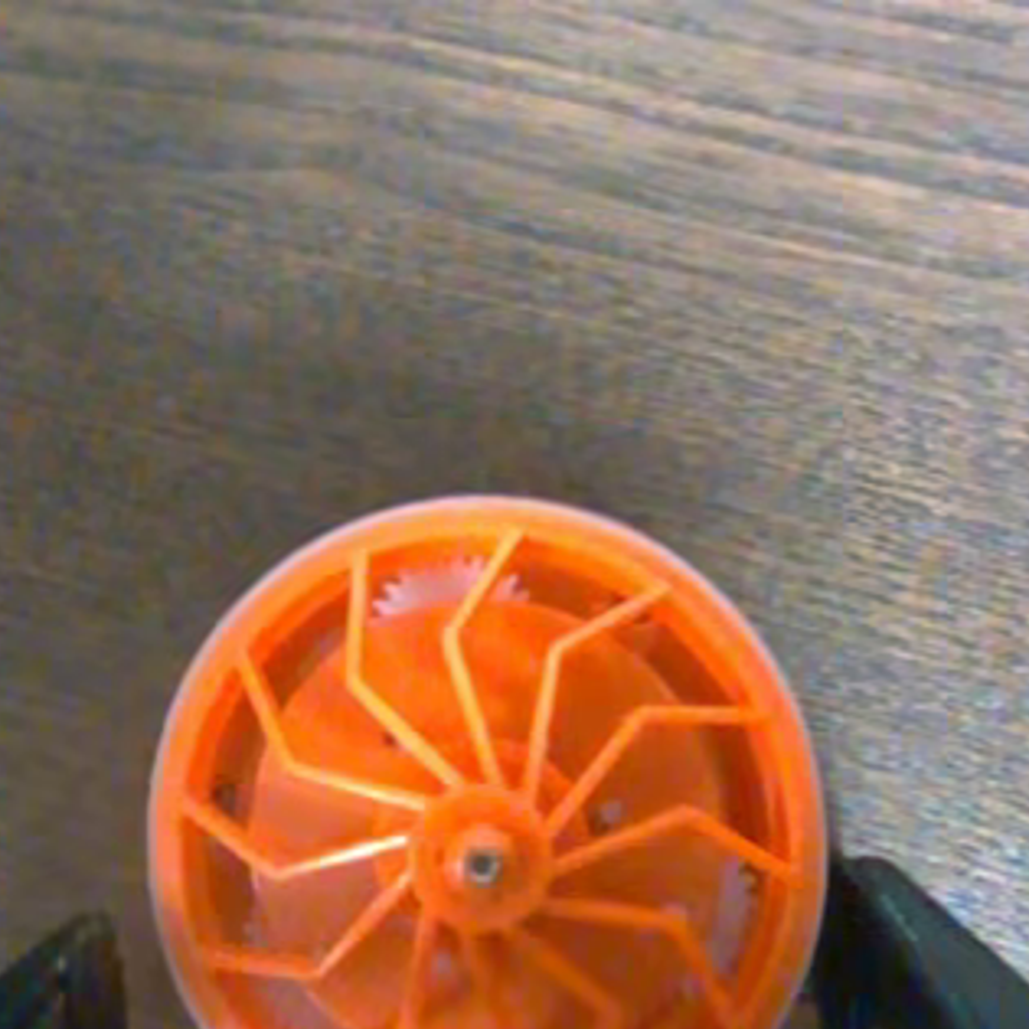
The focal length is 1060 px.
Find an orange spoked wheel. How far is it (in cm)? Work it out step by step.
Location: (485, 811)
Edges: (151, 836), (824, 836)
Apparent size = 824 − 151 = 673 px
Physical size ≈ 5.2 cm
Distance = focal length × physical size ÷ apparent size = 1060 × 5.2 ÷ 673 = 8.2 cm
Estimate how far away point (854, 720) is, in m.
0.10
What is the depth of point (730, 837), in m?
0.08
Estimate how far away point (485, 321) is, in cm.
10.7
